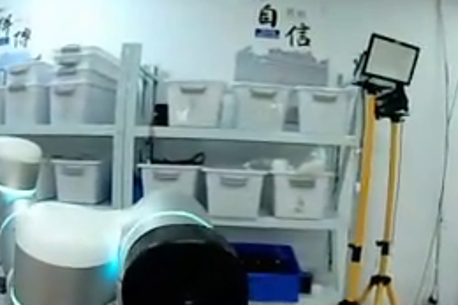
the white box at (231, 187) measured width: 24 cm.
